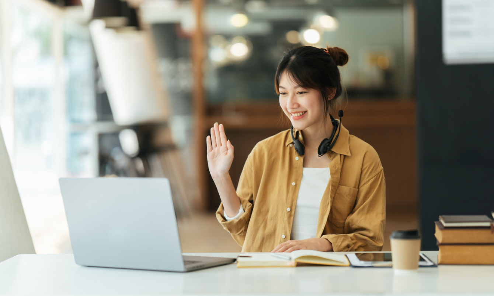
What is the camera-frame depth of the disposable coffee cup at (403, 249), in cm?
291.1
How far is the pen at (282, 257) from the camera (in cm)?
305.1
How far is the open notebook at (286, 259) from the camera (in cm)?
301.3
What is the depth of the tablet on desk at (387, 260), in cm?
303.3
